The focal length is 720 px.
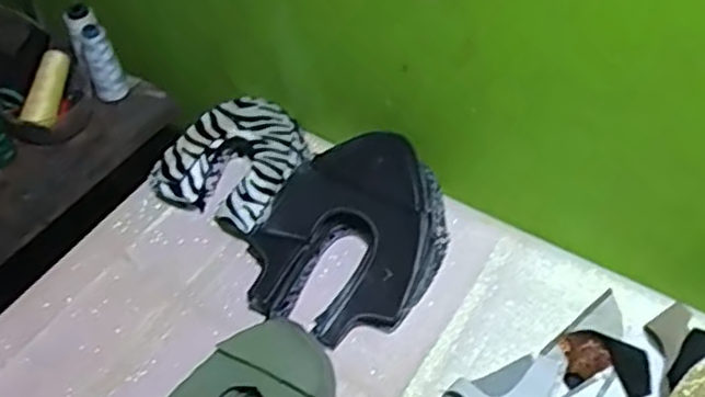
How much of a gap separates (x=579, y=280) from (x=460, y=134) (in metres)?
0.213

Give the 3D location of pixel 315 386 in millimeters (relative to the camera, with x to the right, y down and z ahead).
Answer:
(-34, 172, 654)

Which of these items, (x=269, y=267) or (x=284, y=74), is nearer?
(x=269, y=267)

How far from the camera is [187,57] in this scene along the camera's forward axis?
1015 mm

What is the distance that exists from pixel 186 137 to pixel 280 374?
35.5 cm

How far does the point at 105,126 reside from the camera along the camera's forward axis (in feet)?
3.351

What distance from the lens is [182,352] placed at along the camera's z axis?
2.548 feet

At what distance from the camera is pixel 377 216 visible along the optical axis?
31.79 inches

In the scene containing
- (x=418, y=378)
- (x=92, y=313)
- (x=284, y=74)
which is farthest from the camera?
(x=284, y=74)

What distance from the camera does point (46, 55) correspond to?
96.9cm

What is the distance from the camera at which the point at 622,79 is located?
66.4cm

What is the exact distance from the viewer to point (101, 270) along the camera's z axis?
0.843 metres

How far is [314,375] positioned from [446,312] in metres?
0.191

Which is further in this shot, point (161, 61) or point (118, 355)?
point (161, 61)

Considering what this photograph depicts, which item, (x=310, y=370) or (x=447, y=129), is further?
(x=447, y=129)

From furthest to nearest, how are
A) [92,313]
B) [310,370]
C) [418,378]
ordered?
[92,313]
[418,378]
[310,370]

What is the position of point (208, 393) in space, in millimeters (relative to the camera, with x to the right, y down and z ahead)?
(-138, 186, 687)

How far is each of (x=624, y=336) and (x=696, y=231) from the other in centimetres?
13.2

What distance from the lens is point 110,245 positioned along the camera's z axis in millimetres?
858

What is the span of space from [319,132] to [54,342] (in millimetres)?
422

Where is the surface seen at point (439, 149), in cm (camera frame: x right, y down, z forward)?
(10.5, -5.9, 86.2)

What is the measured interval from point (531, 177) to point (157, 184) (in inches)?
17.57

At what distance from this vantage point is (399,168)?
813 mm
